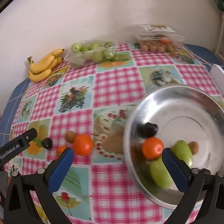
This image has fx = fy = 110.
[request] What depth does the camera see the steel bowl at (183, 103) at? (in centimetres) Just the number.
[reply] 19.2
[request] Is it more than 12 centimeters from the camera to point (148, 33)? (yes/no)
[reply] yes
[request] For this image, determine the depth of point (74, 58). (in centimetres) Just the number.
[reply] 30.1
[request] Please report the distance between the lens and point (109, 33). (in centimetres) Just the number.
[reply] 35.5
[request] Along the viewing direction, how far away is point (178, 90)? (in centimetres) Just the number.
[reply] 18.8
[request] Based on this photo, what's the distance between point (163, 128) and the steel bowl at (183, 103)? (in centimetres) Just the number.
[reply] 7.8
